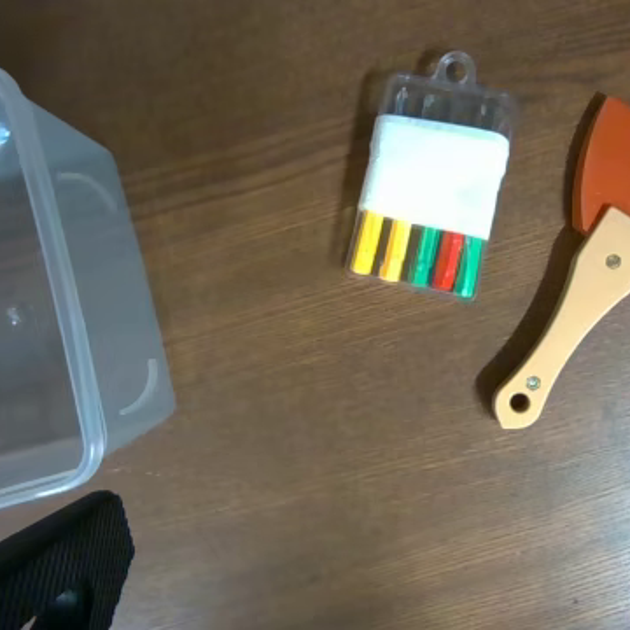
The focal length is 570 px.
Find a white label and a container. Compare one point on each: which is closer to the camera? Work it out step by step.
White label: at (438, 160), depth ≈ 29.6 cm
Container: at (2, 366), depth ≈ 34.5 cm
Compare the depths: 29.6 < 34.5
Closer to the camera: white label
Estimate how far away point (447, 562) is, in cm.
32.6
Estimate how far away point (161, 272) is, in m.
0.336
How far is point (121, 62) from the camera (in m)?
0.335
